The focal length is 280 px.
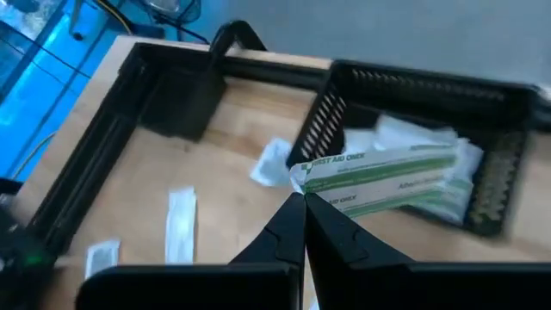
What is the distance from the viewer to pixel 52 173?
1.341ft

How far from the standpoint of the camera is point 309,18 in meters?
1.302

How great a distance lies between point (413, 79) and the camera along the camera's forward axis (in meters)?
0.222

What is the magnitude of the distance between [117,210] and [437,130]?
37.1cm

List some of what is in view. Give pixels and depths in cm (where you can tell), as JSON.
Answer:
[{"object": "black basket", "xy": [508, 186], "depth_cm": 17.9}, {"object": "green-striped strip", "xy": [388, 176]}]

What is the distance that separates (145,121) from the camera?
0.375 metres

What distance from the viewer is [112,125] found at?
387mm

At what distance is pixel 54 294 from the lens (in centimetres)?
34.1

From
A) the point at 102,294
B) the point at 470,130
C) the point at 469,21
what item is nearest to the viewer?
the point at 102,294

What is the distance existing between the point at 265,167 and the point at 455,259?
181 mm

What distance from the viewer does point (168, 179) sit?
1.106ft

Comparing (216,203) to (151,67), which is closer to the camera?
(216,203)

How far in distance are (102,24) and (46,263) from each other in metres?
2.080

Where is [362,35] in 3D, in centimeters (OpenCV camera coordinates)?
(34.2, -49.6, 115.4)

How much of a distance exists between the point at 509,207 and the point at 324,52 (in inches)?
44.57

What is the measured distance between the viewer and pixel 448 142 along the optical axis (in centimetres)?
22.6

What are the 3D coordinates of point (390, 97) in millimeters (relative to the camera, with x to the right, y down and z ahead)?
(99, -52, 251)
